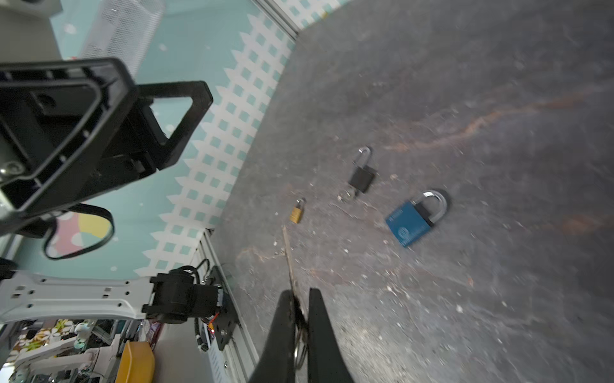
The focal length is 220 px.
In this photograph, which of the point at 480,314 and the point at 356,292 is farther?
the point at 356,292

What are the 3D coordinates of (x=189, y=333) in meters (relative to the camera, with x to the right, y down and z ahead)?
(-0.300, 0.378, 0.575)

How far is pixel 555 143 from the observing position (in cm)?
17.9

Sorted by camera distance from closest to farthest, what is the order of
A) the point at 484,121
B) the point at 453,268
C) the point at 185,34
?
the point at 453,268 < the point at 484,121 < the point at 185,34

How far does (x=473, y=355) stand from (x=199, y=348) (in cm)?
54.1

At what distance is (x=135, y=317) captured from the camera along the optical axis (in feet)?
1.220

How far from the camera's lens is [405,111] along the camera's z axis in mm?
299

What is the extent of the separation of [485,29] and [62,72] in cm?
38.0

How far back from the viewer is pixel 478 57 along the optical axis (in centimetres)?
24.8

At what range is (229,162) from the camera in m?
0.763

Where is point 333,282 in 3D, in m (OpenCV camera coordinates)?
(0.044, 0.128, 0.296)

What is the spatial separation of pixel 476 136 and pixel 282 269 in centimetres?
32.8

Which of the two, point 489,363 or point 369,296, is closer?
point 489,363

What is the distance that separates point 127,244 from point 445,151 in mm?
828

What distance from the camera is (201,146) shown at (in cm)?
70.5

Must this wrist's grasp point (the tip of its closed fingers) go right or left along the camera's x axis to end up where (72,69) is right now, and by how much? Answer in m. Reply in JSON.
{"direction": "left", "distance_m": 0.101}

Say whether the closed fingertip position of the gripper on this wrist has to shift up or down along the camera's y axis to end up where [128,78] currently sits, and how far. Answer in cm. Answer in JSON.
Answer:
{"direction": "up", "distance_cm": 9.5}

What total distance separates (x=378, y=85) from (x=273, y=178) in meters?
0.289

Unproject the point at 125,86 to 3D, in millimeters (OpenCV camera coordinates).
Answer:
(-80, -41, 98)

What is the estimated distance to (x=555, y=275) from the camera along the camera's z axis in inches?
6.16

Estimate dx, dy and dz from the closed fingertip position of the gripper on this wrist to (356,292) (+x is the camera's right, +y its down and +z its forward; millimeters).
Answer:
(69, 76, 172)

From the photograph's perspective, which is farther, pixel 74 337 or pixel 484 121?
pixel 74 337

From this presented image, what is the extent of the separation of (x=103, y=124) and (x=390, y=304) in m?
0.275

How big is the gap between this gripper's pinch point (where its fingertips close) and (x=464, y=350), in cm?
17.9

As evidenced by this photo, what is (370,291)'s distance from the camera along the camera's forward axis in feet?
0.833

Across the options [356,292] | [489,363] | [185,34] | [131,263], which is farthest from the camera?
[131,263]

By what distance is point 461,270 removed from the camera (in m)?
0.197
